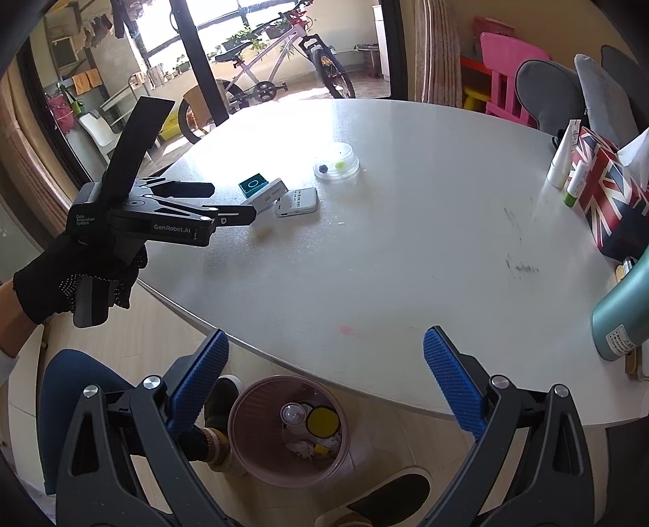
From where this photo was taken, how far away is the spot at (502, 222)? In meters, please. 0.212 m.
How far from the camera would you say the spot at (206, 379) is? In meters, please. 0.085 m.
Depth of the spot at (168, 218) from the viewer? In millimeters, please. 144 mm.
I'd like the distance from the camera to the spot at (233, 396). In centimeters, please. 54.5 cm.
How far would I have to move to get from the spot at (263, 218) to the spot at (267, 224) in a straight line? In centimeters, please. 1.1 cm.
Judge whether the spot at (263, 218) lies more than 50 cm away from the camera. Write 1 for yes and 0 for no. 0
